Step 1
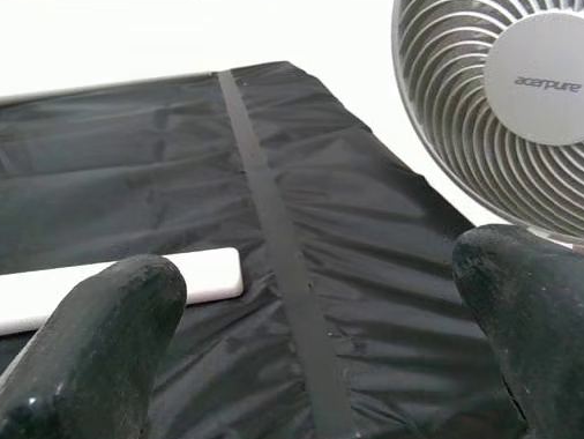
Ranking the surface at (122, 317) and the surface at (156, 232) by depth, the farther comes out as the surface at (156, 232).
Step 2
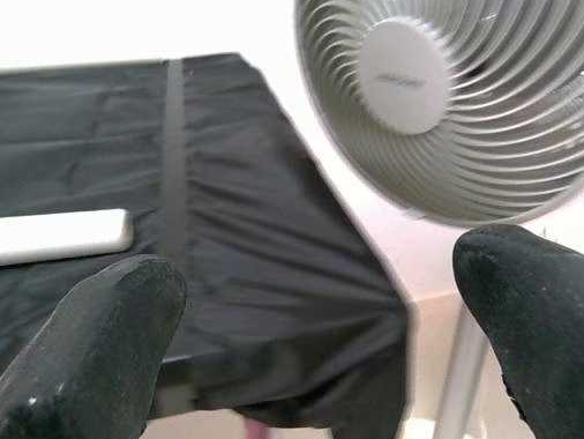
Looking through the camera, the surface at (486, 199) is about 0.34 m away.
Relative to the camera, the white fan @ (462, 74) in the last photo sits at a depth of 0.31 m.
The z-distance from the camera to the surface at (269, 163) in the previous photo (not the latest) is 0.40 m.
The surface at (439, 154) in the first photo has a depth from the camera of 0.38 m.
